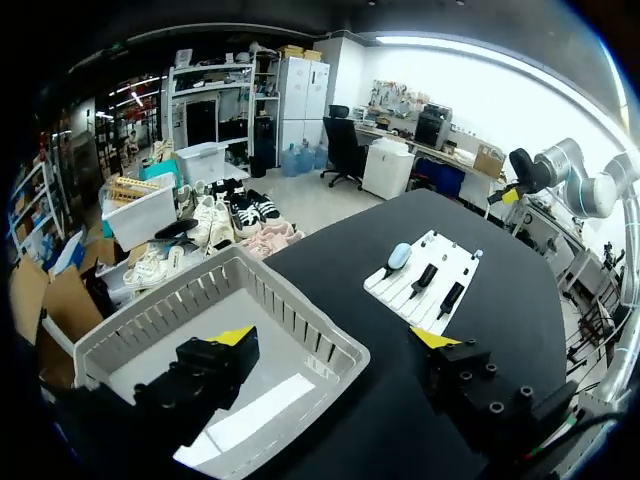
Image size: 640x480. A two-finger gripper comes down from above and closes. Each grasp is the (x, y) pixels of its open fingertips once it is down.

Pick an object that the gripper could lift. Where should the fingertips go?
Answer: [[438, 298], [456, 311]]

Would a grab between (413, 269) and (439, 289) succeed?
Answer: Yes

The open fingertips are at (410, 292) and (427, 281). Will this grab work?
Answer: No

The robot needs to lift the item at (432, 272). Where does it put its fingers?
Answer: [[411, 279], [430, 292]]

